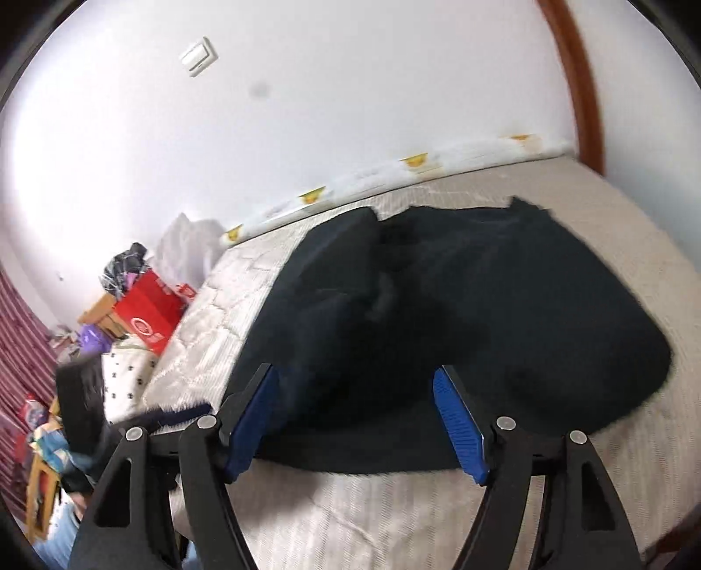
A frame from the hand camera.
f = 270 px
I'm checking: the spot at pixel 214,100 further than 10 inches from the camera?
Yes
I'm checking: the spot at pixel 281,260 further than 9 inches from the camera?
Yes
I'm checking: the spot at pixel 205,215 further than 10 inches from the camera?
Yes
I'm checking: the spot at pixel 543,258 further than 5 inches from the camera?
Yes
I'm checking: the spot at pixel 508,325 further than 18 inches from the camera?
No
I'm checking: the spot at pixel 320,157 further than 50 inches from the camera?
No
